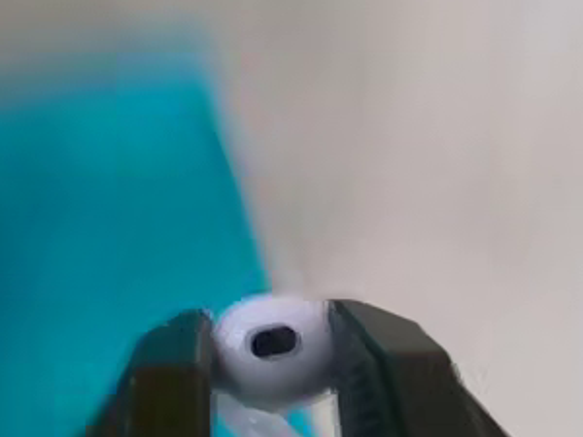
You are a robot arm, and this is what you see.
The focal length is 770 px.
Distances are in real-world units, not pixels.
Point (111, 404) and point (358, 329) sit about 2.8 centimetres from each other.
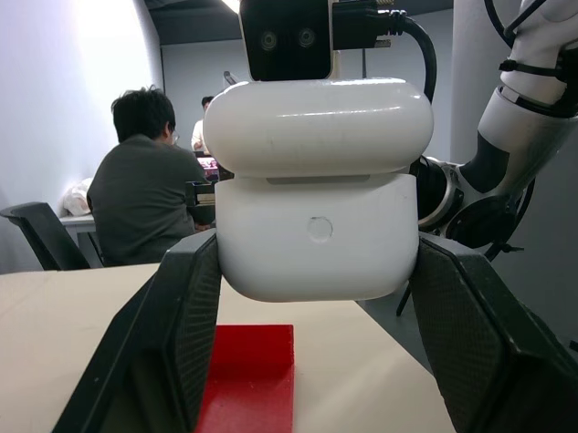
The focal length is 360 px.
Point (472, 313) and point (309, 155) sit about 4.4 centimetres from each other.
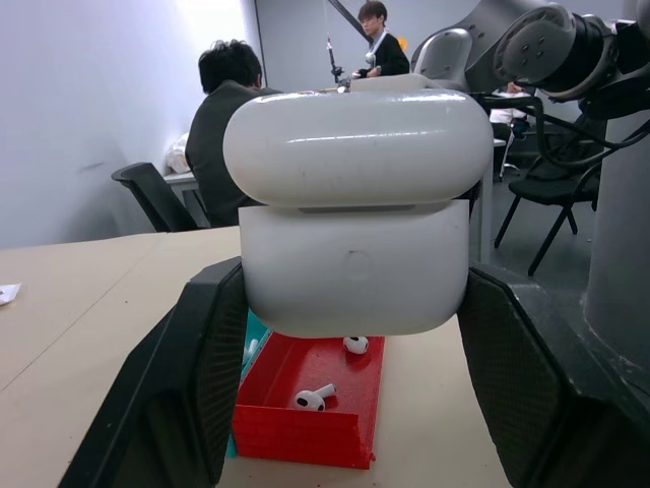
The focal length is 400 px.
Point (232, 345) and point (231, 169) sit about 3.6 centimetres from each other.
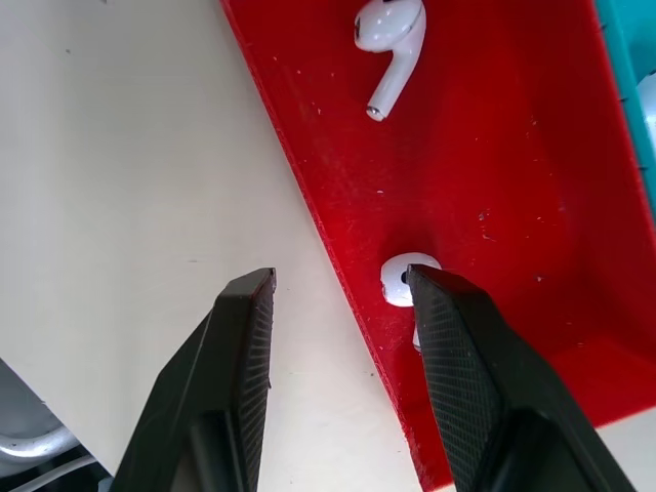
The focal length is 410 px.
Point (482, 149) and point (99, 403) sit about 16.6 centimetres from each other.
